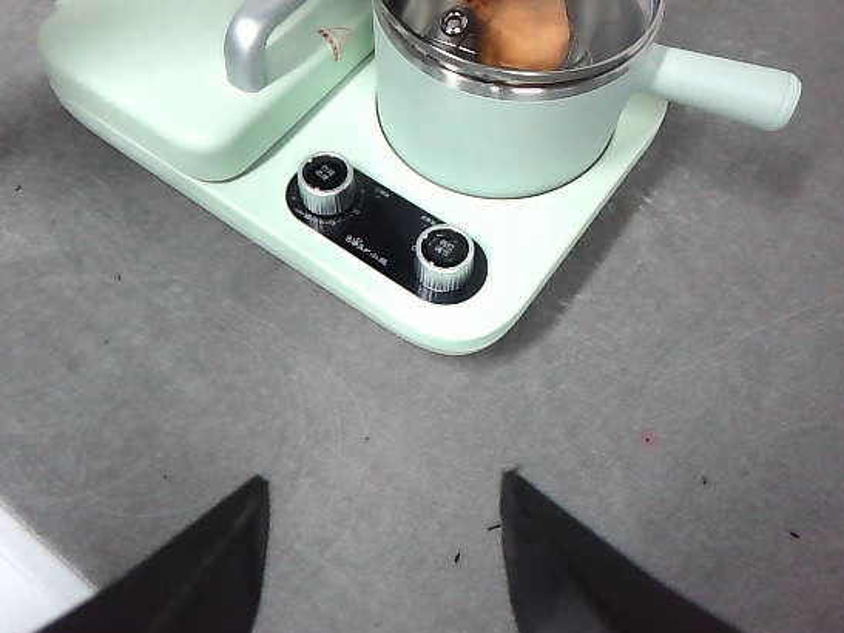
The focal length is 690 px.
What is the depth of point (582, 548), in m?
0.09
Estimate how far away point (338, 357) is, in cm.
43.5
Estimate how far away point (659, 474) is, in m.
0.40
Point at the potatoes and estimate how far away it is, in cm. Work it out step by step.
Position in the image: (517, 22)
Edges: (474, 16), (567, 16)
Span in pixels = 567 - 474 = 93 px
Physical span ~ 4.9 cm
Distance from the camera = focal length * physical span / span in pixels = 690 * 4.9 / 93 = 36.4 cm
